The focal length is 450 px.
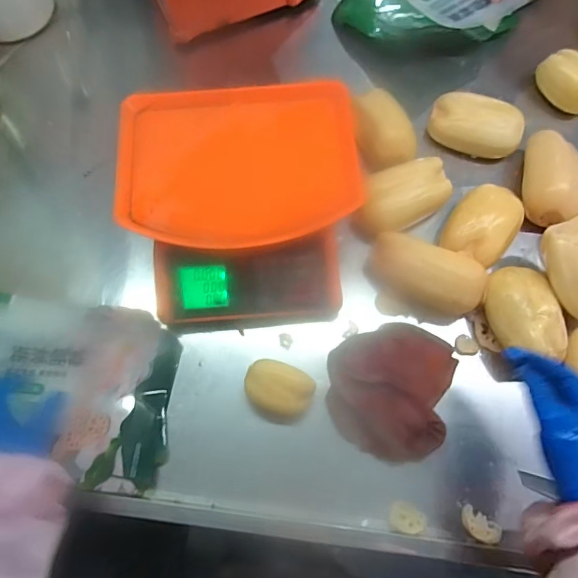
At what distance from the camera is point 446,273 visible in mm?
551

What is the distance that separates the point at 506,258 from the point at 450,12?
413 millimetres

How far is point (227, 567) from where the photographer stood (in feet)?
3.523

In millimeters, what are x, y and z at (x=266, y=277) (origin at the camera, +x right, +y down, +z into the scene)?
(-29, -14, 565)

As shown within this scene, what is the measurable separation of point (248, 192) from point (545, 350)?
39.7 centimetres

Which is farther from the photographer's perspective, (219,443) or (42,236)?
(42,236)

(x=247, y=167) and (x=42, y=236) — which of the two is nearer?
(x=247, y=167)

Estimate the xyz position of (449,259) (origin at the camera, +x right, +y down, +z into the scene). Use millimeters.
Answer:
(198, -36, 562)

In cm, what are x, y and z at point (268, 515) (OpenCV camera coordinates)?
(-2.4, 26.8, 53.3)

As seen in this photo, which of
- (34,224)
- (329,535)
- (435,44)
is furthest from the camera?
(34,224)

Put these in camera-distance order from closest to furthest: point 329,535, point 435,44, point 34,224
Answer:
1. point 329,535
2. point 435,44
3. point 34,224

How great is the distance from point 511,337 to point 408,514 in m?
0.242

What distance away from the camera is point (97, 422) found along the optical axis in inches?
21.39

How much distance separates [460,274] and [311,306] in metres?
0.185

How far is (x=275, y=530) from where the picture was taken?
1.737 ft

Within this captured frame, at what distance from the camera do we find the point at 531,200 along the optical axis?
2.023ft

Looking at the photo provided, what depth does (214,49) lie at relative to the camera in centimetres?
76.8

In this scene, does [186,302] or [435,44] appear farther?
[435,44]

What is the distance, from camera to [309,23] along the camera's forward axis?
0.773m

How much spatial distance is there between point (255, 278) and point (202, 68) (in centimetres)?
41.5

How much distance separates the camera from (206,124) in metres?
0.558

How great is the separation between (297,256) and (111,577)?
573mm

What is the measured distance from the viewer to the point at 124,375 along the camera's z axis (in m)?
0.565
